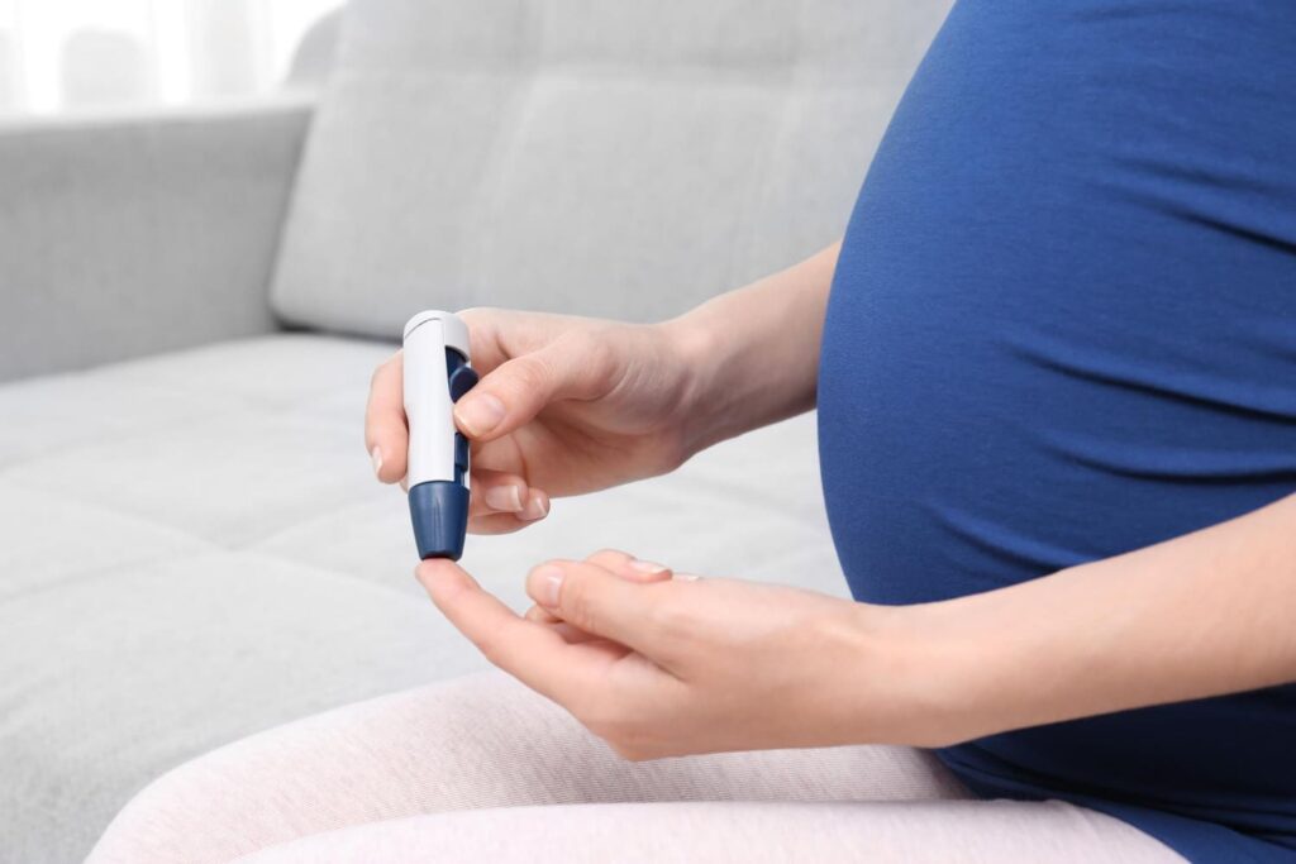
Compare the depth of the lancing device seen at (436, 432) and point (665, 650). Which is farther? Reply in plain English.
The lancing device seen at (436, 432) is the more distant one.

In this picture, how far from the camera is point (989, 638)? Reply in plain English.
Depth: 31.7 inches.

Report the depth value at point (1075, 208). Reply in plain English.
Around 35.8 inches.

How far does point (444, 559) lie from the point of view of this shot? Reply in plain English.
Looks like 36.4 inches.

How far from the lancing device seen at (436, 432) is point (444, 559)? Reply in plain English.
Just about 2.1 inches.

